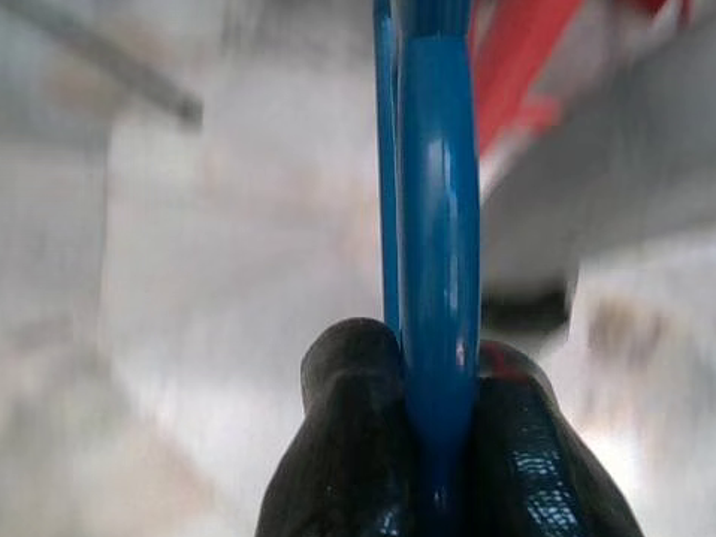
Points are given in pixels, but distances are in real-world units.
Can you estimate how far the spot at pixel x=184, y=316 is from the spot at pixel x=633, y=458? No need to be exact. around 60 cm
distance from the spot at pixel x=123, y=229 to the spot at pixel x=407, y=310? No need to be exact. around 83 cm
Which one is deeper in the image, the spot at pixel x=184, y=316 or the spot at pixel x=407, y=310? the spot at pixel x=184, y=316
